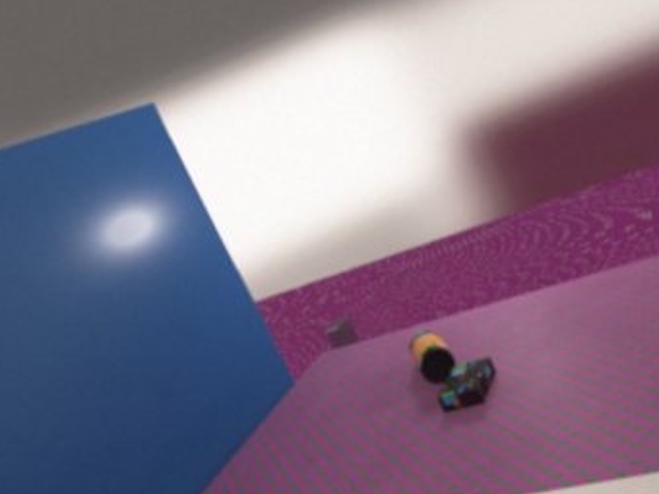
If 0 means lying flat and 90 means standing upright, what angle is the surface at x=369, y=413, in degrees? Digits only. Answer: 0
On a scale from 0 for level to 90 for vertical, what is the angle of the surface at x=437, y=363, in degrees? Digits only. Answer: 89
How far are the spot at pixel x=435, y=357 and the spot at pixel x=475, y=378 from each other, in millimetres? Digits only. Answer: 99
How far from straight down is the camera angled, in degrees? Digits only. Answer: 80
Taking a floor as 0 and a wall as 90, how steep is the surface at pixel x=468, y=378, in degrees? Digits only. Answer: 1
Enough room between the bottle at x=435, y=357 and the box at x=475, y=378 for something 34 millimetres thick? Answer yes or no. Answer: no
